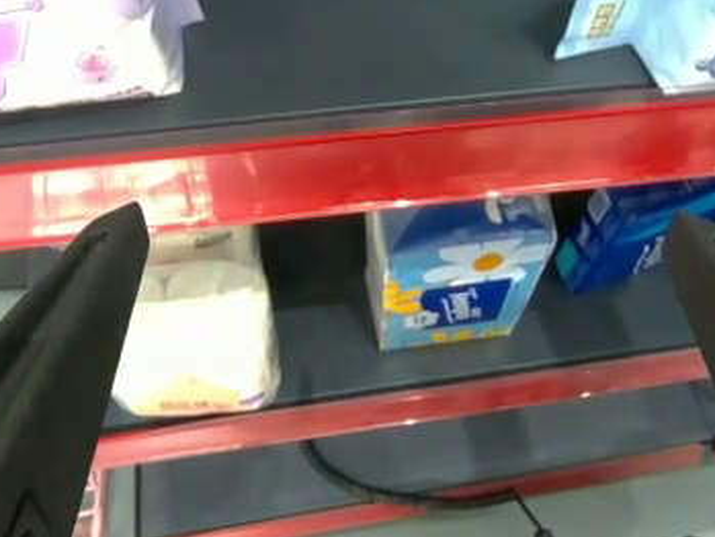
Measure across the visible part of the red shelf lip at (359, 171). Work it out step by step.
Physical span ≈ 3.6 cm
Edge pixels: (356, 132), (363, 209)
Span in pixels = √((363 - 356)² + (209 - 132)²) = 77 px
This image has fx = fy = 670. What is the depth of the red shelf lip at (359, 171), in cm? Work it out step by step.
Distance = focal length × physical span / span in pixels = 670 × 3.6 / 77 = 31.3 cm
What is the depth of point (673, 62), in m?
0.284
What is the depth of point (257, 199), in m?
0.302
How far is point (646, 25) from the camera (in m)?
0.288
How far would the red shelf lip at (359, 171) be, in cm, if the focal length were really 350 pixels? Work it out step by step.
Distance = focal length × physical span / span in pixels = 350 × 3.6 / 77 = 16.4 cm
